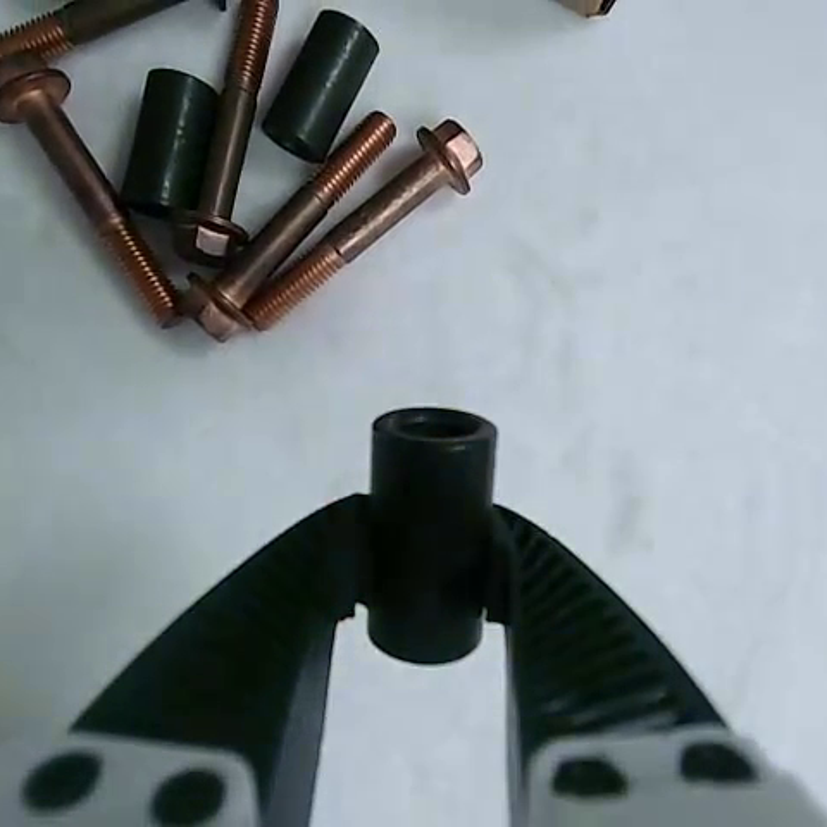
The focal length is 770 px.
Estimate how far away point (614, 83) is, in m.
0.216
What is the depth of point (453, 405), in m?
0.212
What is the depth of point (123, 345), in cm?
20.5
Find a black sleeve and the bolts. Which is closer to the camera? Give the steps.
Black sleeve: pixel (429, 498), depth ≈ 12.4 cm
Bolts: pixel (317, 216), depth ≈ 20.3 cm
Compare the depths: 12.4 < 20.3
Closer: black sleeve
